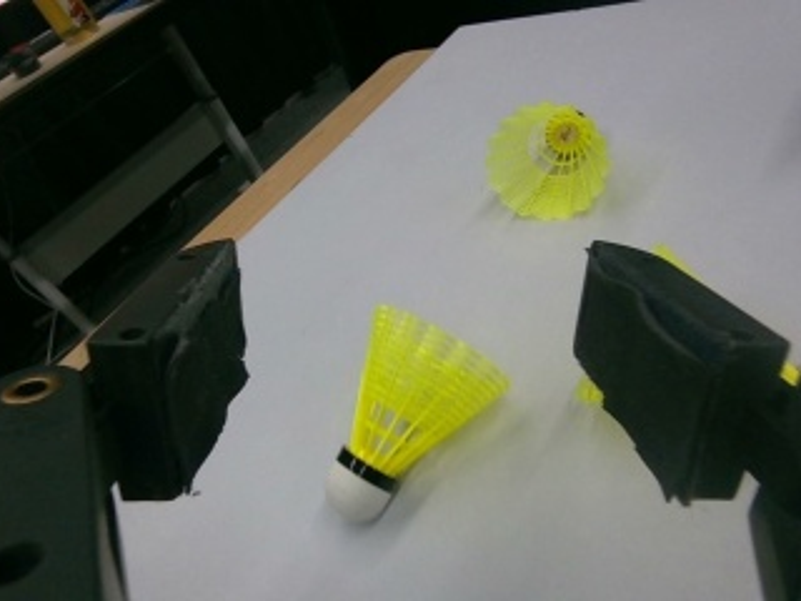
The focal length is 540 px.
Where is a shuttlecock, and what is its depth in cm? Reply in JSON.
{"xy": [546, 154], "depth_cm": 32.1}
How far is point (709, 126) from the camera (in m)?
0.311
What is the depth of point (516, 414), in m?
0.226
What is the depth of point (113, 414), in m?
0.074
